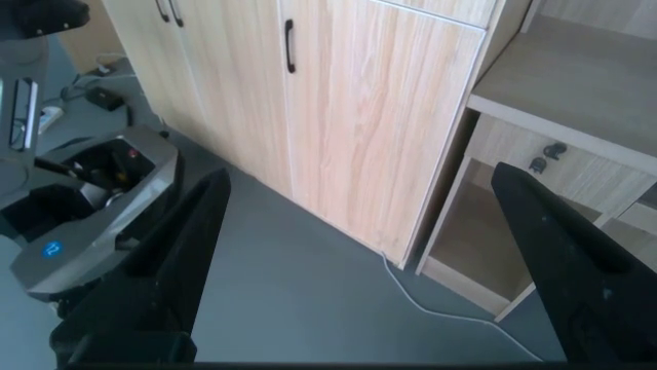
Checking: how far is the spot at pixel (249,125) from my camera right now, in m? approximately 1.061 m
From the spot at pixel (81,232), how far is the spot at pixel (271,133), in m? approximately 0.591 m
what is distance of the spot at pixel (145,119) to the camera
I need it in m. approximately 1.571 m
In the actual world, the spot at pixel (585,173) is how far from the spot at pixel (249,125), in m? approximately 0.848 m
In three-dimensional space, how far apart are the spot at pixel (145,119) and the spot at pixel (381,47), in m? approximately 1.319 m
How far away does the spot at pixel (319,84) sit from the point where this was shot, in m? approximately 0.789 m
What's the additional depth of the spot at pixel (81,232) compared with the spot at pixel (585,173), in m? approximately 0.356 m
